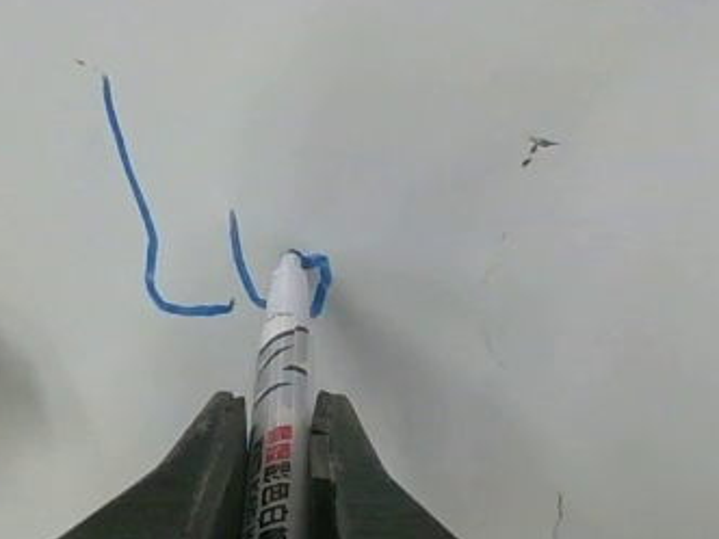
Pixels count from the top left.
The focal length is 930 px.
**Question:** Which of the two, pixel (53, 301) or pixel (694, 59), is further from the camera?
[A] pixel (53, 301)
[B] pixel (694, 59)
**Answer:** [A]

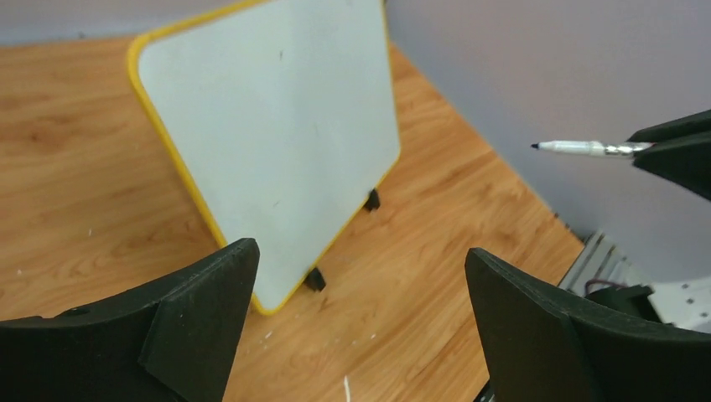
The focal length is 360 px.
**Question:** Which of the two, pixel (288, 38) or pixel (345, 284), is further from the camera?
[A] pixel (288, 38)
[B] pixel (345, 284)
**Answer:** [B]

